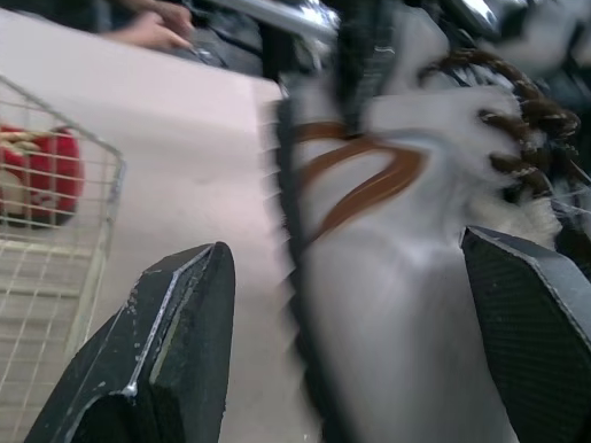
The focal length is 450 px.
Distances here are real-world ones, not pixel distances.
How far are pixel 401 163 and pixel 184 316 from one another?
9.4 centimetres

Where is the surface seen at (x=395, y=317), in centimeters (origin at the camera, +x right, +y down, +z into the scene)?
(2.0, 2.0, 9.3)

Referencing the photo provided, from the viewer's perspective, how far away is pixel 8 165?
11.06 inches

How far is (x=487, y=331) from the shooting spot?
8.2 centimetres

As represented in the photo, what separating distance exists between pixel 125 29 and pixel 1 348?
32.61 inches

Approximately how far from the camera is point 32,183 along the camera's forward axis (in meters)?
0.297

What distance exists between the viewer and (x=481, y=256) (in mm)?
86

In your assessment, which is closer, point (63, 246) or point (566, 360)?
point (566, 360)

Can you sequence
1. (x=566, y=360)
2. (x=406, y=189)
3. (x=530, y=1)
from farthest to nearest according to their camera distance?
(x=530, y=1)
(x=406, y=189)
(x=566, y=360)

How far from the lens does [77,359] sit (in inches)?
2.42

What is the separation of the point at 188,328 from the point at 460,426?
0.169 feet

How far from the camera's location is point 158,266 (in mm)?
77

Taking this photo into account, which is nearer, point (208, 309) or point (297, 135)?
point (208, 309)

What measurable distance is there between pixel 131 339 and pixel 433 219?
8.7 cm

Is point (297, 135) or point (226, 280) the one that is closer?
point (226, 280)

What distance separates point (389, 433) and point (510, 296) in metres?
0.033

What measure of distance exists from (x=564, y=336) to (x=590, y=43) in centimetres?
30.1

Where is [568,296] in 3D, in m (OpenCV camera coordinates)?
(0.040, 0.011, 0.065)

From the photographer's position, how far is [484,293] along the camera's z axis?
8.4 centimetres

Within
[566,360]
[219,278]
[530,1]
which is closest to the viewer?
[566,360]

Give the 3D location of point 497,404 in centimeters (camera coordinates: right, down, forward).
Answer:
(3.6, 3.3, 8.0)

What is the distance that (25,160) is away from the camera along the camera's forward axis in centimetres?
29.0

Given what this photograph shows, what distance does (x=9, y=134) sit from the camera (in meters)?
0.296
